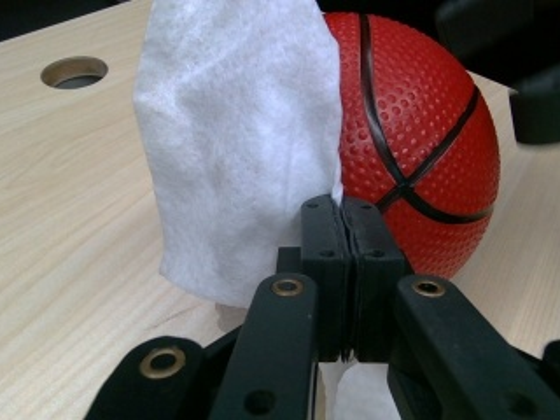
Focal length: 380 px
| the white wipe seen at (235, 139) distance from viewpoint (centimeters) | 10 |
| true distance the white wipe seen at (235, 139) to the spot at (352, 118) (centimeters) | 3 |
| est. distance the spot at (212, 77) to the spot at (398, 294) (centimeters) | 7 |
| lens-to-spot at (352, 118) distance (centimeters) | 11 |
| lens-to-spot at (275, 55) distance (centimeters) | 9 |
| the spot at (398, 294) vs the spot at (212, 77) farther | spot at (212, 77) |
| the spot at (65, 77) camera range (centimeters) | 33 |
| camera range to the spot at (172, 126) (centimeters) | 10 |
